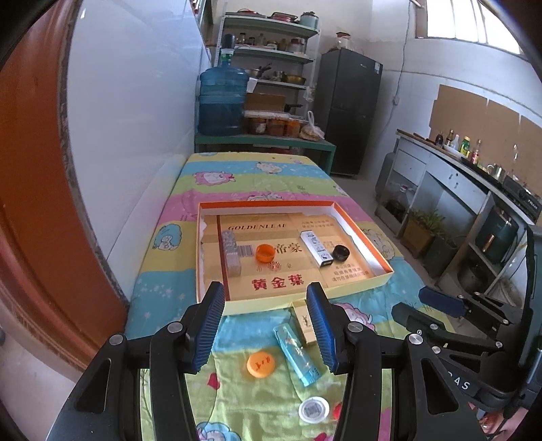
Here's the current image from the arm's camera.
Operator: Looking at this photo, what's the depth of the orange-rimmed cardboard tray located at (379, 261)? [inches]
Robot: Approximately 12.9in.
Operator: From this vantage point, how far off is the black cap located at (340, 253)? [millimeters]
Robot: Approximately 350mm.
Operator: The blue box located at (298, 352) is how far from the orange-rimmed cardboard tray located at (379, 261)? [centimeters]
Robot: Approximately 21.9cm.
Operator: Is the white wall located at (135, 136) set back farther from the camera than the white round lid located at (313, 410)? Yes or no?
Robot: Yes.
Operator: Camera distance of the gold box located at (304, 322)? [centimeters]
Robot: Approximately 23.3cm.
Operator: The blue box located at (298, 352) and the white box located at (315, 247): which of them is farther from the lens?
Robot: The white box.
